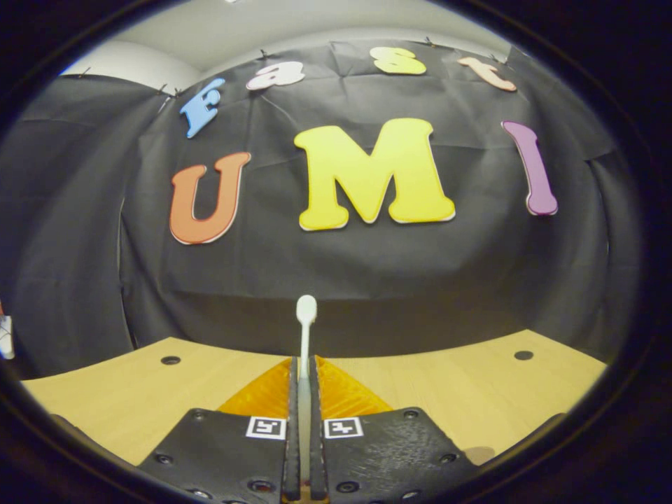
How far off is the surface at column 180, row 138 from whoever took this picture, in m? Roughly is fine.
0.61 metres.
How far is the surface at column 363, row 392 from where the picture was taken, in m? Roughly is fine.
0.09 metres.
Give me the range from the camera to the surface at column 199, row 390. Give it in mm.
300 millimetres.
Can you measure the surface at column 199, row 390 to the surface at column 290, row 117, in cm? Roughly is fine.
82 centimetres.
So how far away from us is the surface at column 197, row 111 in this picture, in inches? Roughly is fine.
24 inches.
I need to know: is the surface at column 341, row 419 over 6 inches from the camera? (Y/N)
N.
